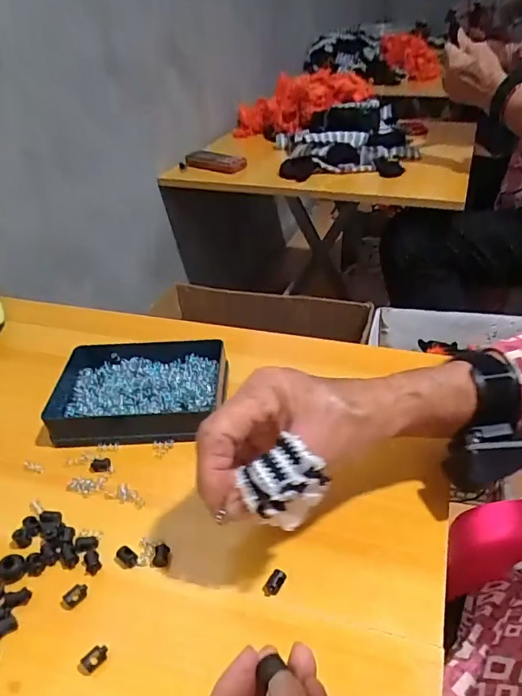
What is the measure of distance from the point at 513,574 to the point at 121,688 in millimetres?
301

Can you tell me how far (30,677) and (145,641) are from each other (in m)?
0.065

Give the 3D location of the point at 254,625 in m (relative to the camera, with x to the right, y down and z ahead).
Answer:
(-0.004, 0.171, 0.268)

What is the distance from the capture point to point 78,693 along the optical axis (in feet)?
0.807

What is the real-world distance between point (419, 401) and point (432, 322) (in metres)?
0.760

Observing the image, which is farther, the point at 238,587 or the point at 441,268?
the point at 441,268

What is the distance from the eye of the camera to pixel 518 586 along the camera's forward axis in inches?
12.76

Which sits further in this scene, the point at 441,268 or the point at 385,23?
the point at 385,23

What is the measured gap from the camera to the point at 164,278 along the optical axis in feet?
3.662

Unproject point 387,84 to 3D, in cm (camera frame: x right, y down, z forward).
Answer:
(47.1, -93.7, 187.9)

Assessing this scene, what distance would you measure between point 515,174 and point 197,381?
35.43 inches

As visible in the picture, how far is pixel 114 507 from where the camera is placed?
0.350 m

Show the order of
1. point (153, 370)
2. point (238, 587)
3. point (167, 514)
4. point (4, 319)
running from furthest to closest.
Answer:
point (4, 319)
point (153, 370)
point (167, 514)
point (238, 587)

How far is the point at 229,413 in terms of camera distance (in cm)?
26.1

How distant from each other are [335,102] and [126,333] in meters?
0.856

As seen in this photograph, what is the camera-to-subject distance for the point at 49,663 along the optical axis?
0.857ft

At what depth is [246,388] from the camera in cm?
26.9

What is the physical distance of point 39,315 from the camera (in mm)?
593

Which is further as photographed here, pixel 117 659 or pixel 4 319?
pixel 4 319

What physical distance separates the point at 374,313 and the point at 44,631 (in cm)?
84.7

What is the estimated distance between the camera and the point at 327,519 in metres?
0.326

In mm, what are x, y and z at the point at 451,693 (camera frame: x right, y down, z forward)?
(122, 221, 264)

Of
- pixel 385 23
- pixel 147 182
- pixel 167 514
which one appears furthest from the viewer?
pixel 385 23
